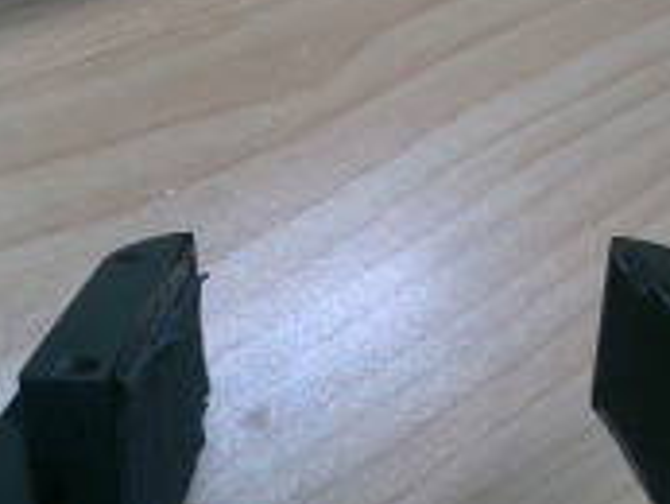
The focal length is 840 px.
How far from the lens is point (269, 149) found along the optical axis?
5.60 inches

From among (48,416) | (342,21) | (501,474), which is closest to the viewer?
(48,416)

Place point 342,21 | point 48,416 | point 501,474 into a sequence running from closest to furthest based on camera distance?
point 48,416
point 501,474
point 342,21

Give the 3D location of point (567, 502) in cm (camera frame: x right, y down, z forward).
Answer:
(3.5, 3.7, 12.2)

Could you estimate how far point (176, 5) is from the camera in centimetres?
15.3

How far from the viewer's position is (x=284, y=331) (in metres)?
0.127

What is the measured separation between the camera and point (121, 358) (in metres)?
0.076

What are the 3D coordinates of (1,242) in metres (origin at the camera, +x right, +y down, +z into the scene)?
(-0.049, -0.001, 0.125)

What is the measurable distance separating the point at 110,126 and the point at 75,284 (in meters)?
0.029

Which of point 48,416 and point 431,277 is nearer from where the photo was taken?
point 48,416

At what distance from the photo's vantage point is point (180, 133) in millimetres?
140

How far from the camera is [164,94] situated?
14.3cm

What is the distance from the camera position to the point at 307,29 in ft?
0.515

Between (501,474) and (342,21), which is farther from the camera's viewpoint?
(342,21)

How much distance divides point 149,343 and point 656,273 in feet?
0.182

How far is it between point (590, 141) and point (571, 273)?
0.030 meters

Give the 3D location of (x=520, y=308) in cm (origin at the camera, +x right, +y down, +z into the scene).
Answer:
(3.0, 0.9, 13.7)

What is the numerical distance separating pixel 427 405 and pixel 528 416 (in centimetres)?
1.6

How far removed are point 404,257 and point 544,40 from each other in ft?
0.199

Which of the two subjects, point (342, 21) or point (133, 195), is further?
point (342, 21)

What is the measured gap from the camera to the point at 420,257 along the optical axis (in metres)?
0.138

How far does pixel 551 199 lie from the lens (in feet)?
0.488
